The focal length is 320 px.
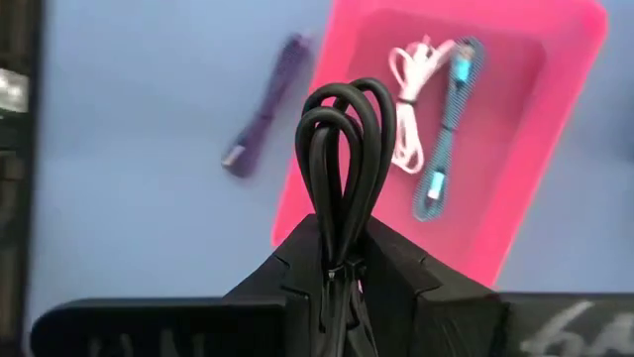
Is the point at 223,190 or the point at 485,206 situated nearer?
the point at 485,206

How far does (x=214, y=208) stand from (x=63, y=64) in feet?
0.93

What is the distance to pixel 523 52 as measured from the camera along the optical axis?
275 millimetres

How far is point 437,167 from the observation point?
0.967 feet

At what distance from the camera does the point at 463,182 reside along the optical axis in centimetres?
30.5

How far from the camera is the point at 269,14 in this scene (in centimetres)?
33.3

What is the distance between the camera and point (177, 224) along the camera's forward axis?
0.41 metres

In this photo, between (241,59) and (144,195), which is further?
(144,195)

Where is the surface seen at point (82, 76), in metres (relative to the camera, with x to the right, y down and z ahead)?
(-0.303, -0.132, 0.416)

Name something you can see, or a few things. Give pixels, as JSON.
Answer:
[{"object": "black USB-C cable", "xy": [347, 149]}, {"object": "white cable", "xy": [411, 69]}, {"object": "teal cable", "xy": [446, 130]}]

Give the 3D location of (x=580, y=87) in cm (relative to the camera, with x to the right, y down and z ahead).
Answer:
(17.6, -6.0, 21.3)

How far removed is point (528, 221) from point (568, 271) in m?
0.06

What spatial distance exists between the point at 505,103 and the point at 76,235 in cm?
56.5

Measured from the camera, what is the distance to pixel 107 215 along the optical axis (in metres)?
0.44

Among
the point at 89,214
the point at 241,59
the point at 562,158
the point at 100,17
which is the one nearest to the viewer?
the point at 562,158

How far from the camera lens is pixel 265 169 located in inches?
14.20

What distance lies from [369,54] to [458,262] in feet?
0.72

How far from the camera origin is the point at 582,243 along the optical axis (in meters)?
0.29
